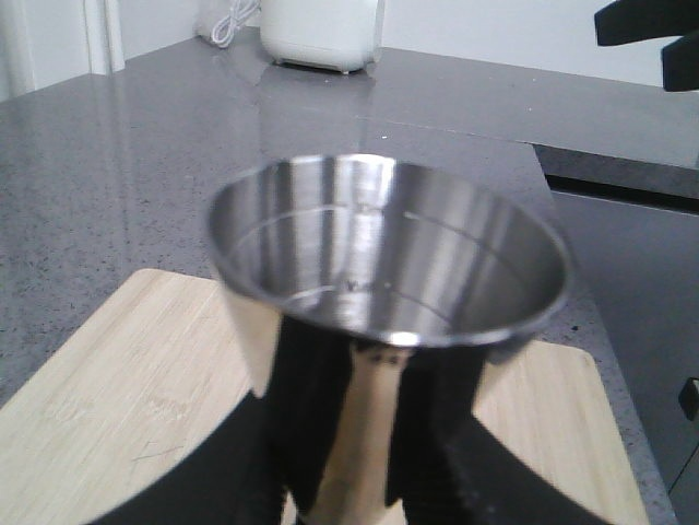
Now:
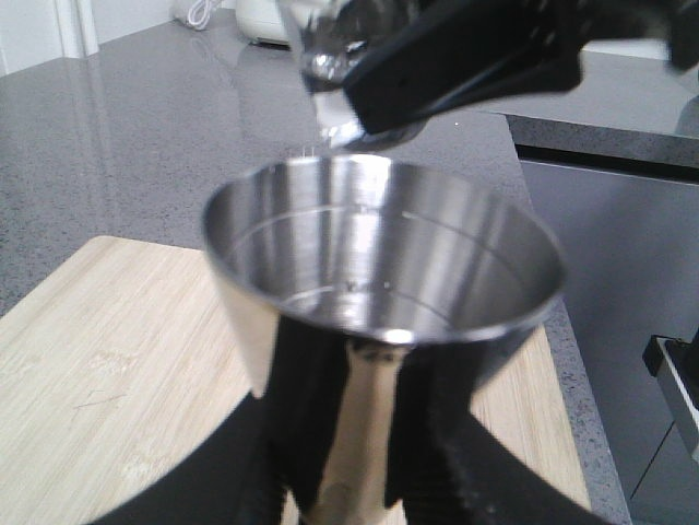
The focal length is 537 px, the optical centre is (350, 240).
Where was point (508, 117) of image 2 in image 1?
[535, 147]
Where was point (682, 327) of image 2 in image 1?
out of view
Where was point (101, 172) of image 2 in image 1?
[135, 196]
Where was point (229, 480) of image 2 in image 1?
on the gripper
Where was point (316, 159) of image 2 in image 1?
moved
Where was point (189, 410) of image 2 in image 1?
hidden
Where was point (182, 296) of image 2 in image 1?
[232, 337]
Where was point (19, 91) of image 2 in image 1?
[48, 108]
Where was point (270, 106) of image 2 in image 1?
[298, 130]
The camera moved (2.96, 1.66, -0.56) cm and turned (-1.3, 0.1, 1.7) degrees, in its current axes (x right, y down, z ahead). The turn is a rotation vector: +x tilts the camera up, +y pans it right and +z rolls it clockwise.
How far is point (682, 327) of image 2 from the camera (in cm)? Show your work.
In image 1: out of view, so can't triangulate
Depth by eye ≈ 83.6 cm
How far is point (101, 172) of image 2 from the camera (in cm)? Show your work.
In image 1: (135, 196)
Lens distortion: small
Without the rotation = (135, 196) rotated by (1.3, -0.1, -1.7) degrees = (132, 190)
Shift in x = 132 - 101 = 31 px
Pixels from centre = 132 - 350 = -218 px
Depth = (focal length × move right - pixels from centre × move ahead) / shift = (537 × 2.96 - (-218) × (-0.56)) / 31 = (1589.52 - 122.08) / 31 = 1467.44 / 31 = 47.3 cm
